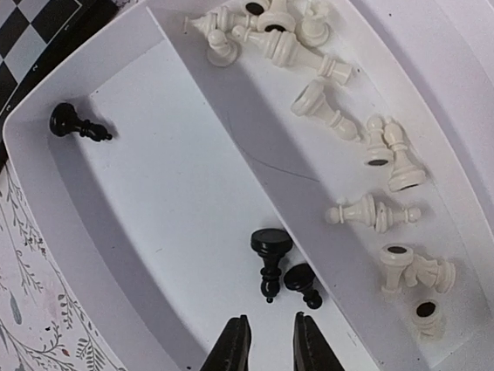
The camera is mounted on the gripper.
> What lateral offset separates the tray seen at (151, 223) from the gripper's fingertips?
left 61 mm
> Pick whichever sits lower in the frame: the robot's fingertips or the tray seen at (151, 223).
the robot's fingertips
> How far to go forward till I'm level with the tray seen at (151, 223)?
60 mm
